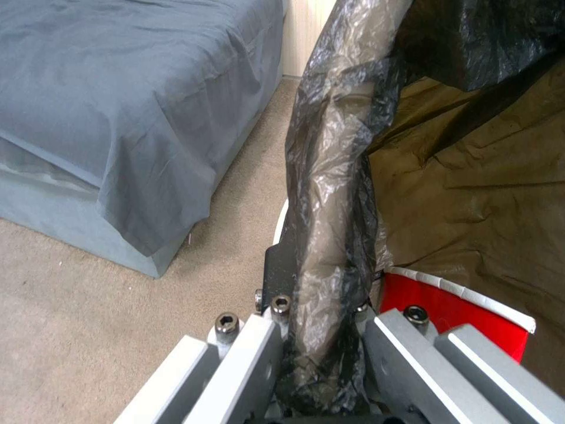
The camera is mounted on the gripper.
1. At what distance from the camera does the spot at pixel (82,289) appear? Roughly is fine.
23 inches
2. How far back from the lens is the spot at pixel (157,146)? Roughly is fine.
16 inches
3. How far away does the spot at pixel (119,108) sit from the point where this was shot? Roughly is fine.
15 inches
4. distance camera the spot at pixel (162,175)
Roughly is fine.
17 inches
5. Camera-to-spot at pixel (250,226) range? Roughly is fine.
26 inches
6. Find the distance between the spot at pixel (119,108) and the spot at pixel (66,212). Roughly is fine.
10 inches
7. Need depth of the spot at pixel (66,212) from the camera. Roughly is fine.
21 inches
